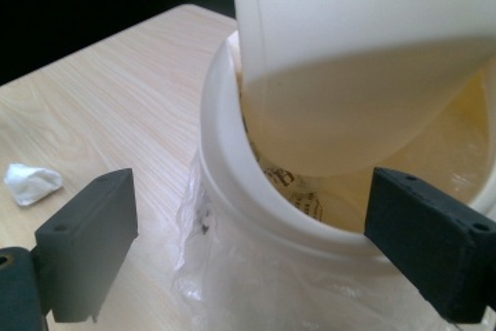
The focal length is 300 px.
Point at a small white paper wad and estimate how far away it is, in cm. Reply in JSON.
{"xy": [32, 184], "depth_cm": 27.7}
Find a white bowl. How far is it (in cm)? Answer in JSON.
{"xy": [263, 200], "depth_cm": 10.6}
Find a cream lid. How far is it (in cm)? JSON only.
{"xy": [374, 76], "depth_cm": 10.4}
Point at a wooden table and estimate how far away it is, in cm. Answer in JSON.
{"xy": [112, 109], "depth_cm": 38.6}
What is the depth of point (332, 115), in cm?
11.5
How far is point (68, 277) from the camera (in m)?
0.066
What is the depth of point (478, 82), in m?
0.118
